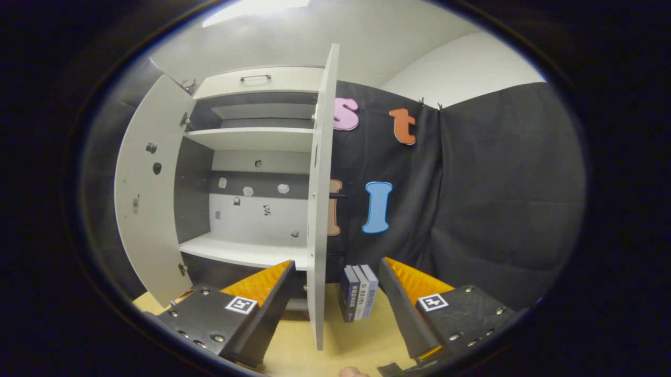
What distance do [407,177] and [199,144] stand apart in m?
1.05

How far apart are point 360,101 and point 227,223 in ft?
3.38

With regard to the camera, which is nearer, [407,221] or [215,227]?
[215,227]

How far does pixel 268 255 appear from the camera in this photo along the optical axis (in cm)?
54.4

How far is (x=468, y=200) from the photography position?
26.29 inches

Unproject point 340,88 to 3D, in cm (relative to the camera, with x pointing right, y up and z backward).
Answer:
(3.1, 69.6, -81.4)

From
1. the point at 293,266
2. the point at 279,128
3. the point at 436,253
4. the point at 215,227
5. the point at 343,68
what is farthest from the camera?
the point at 343,68

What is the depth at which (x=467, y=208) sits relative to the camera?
0.67m

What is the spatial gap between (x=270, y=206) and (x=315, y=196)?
0.56m

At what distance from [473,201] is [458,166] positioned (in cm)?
23.9

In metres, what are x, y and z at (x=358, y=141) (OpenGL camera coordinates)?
(0.125, 0.303, -0.846)

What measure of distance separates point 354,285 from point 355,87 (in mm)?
1183

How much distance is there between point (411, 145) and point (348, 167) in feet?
1.36

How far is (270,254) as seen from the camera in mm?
560

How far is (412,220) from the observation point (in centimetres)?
87.7

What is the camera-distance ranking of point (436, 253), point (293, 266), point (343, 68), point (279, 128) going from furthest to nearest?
point (343, 68) → point (436, 253) → point (279, 128) → point (293, 266)

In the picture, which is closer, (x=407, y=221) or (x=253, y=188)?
(x=253, y=188)

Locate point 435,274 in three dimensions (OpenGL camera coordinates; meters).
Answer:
(0.636, -0.597, -0.804)

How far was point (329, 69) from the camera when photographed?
212 mm

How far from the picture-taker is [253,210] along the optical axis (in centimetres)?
69.3

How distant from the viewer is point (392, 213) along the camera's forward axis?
2.926 feet

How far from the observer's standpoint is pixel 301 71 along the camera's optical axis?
1.464 feet

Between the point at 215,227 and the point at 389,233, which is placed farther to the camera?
the point at 389,233
